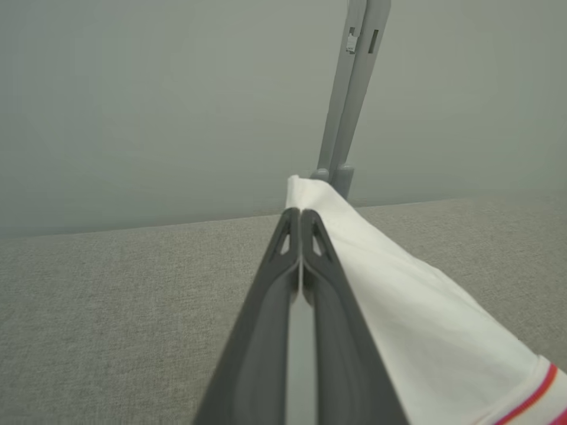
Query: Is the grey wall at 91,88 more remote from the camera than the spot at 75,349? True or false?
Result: true
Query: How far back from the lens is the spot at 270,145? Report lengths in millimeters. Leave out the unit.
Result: 466
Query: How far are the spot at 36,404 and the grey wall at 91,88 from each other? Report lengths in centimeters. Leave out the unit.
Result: 34.2
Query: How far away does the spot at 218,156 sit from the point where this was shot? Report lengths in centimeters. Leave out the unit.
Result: 45.5
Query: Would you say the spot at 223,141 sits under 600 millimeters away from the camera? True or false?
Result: true
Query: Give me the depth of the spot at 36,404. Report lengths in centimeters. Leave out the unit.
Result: 13.9
